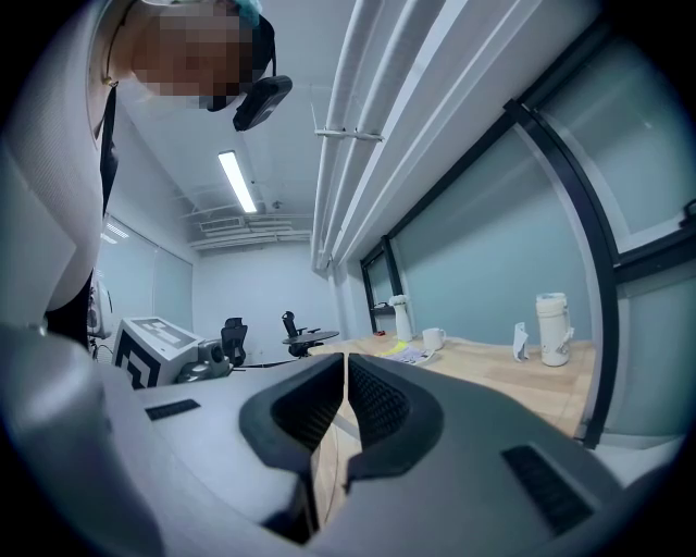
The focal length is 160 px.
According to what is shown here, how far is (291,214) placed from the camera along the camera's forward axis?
3.239 m

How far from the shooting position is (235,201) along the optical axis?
8.811 ft

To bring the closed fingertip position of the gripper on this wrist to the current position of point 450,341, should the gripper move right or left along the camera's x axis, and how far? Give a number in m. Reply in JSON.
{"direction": "right", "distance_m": 0.518}

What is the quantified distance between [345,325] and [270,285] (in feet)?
5.647

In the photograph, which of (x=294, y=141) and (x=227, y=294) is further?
(x=227, y=294)

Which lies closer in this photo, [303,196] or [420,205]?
[420,205]

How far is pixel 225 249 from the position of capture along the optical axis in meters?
3.107

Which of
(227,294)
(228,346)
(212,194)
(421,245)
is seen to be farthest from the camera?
(227,294)

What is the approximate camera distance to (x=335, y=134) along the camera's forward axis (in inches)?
29.88

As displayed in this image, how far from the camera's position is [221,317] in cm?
271.2

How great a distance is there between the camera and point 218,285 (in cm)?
285.7

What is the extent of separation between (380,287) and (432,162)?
168.1 cm

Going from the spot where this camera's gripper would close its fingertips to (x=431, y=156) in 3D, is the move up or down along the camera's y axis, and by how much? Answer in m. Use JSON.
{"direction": "up", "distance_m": 0.745}

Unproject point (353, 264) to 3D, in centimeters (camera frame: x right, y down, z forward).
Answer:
(8.4, -15.3, 268.5)

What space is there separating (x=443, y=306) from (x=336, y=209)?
51.49 inches

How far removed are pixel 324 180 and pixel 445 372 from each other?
1340 millimetres

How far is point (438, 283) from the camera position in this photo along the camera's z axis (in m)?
1.246

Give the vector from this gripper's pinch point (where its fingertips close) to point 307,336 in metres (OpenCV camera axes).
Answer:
(-0.578, 0.826, 2.080)

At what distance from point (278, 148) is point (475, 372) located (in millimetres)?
2858

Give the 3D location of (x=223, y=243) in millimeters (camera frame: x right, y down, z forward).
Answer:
(-2554, -632, 2847)

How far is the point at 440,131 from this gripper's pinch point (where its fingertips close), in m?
1.043

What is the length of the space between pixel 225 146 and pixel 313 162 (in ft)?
4.378

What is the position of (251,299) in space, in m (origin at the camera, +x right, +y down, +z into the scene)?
(-1.945, 0.513, 2.994)

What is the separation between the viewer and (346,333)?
2936mm

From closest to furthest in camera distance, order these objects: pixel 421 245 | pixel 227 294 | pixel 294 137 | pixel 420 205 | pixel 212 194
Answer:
pixel 420 205 < pixel 421 245 < pixel 294 137 < pixel 212 194 < pixel 227 294

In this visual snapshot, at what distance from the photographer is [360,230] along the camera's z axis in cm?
194.9

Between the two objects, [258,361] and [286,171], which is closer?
[286,171]
